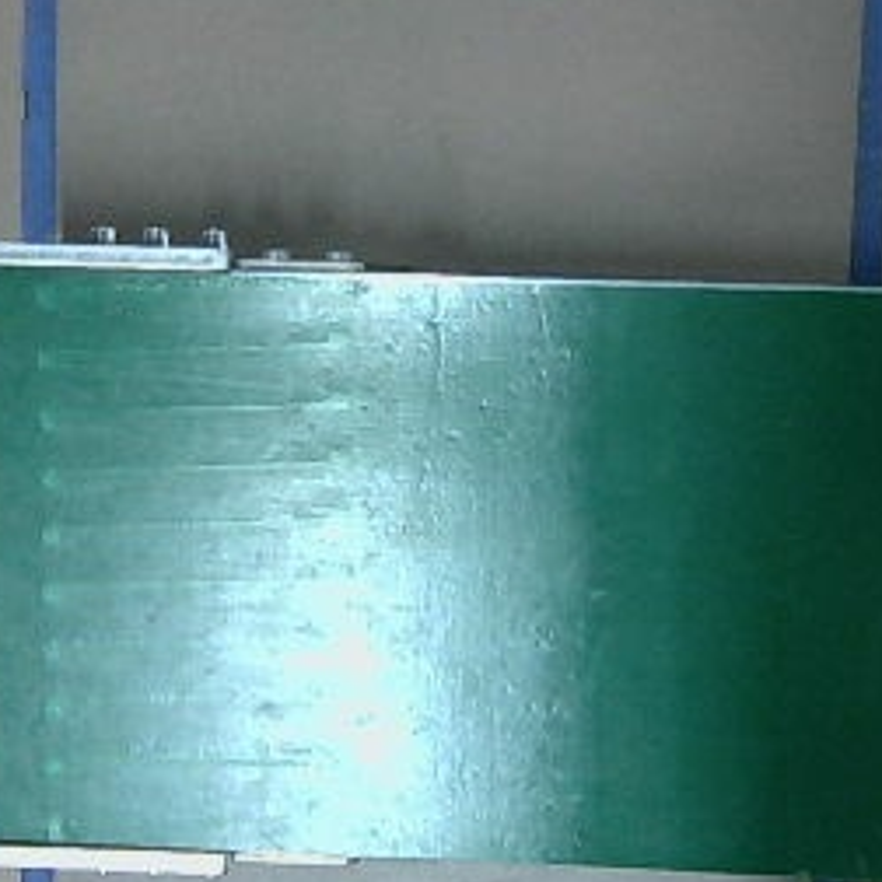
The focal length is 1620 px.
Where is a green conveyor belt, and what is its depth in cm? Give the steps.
Position in the image: (841, 586)
Opposite edges: (827, 875), (845, 291)
Size in pixels = √((845 - 827)² + (875 - 291)²) = 584 px
Real size ≈ 14.8 cm
Depth = focal length × real size / size in pixels = 1620 × 14.8 / 584 = 41.1 cm
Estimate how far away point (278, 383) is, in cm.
40.7
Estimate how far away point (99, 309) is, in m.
0.41
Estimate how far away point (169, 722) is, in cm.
41.8
